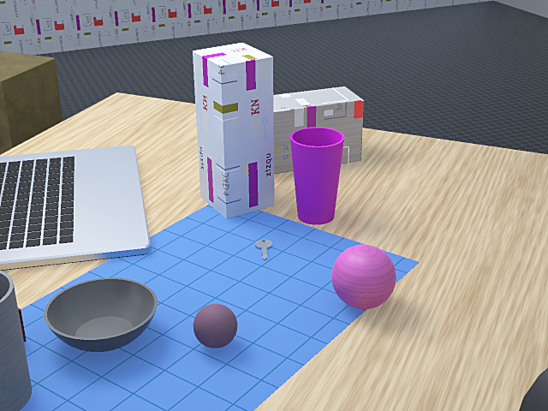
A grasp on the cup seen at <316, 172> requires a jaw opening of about six centimetres.
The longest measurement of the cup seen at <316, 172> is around twelve centimetres.
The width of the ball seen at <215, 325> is four centimetres.
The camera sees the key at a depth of ninety-seven centimetres.
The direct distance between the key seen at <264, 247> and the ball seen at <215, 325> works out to twenty-one centimetres.
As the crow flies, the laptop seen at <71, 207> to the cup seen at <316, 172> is thirty-two centimetres.
